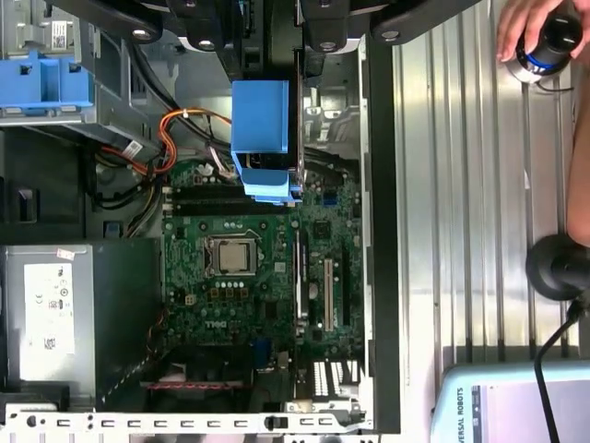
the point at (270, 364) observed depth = 42.1 centimetres
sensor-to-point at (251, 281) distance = 44.7 centimetres
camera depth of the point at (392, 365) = 28.8 centimetres
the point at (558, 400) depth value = 42.6 centimetres
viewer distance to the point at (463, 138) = 45.8 centimetres
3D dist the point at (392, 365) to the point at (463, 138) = 30.7 centimetres
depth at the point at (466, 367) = 42.4 centimetres
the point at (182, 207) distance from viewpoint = 44.7 centimetres
